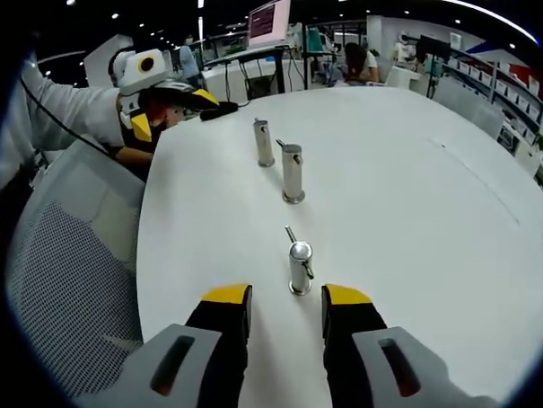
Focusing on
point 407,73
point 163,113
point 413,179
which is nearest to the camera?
point 413,179

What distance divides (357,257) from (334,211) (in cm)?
5.9

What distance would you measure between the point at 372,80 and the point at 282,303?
231.7cm

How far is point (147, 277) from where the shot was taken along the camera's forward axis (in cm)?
16.2

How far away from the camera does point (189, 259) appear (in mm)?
175

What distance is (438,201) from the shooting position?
0.599ft

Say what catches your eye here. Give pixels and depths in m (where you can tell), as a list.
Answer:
- cotter pin (289, 235): 0.179 m
- mesh chair (69, 258)

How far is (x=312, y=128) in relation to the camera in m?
0.345

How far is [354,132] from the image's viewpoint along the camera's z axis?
32.1cm

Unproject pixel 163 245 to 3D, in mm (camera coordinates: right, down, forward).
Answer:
(-124, 48, 190)

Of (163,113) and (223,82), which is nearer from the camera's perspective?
(163,113)

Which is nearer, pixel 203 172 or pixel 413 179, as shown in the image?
pixel 413 179

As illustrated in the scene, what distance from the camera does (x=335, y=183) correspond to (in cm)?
22.8

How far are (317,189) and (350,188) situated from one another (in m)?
0.042

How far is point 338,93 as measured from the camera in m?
0.536

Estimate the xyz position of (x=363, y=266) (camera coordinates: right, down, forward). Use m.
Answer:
(0.082, 0.056, 0.149)

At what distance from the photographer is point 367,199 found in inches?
7.95

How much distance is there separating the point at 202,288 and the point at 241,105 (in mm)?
503
